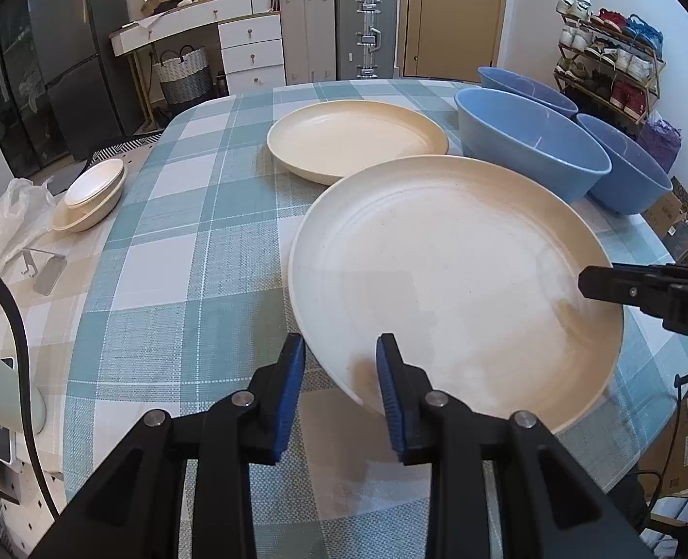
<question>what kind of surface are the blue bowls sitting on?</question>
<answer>they're on a table covered with a blue-green and white checked cloth.</answer>
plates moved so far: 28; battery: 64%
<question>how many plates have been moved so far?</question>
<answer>28 plates have been moved so far.</answer>
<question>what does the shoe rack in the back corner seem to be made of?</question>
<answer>metal, by the look of it</answer>
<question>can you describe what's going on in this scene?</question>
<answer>a black gripper is reaching over a table where a big cream plate is tilted up in front of it, with another cream plate and some blue bowls behind. a second dark gripper or tool comes in from the right and touches the plate's edge. in the background there's a desk with drawers, a wicker-style basket and a rack full of shoes.</answer>
<question>Is the camera closer to the spot at pixel x=356, y=270 than to the checked tablecloth near x=180, y=252?</question>
<answer>yes</answer>
